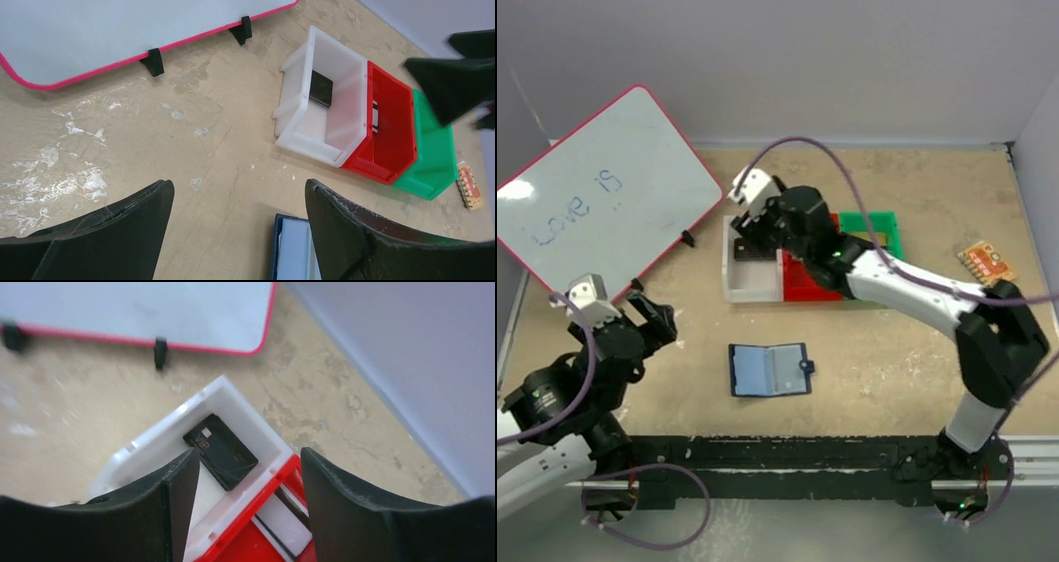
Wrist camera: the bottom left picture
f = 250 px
[request] From the wrist camera view, how far is the black card at (x=220, y=451) from the fingertips?
[reply] 18.1 centimetres
[request] Along the gripper's forward direction, how far do the fingertips have left to the white bin at (x=245, y=407)?
[reply] 11.0 centimetres
[request] What's the left-right separation from the fingertips to the white bin at (x=245, y=407)?
[reply] left: 0.5 centimetres
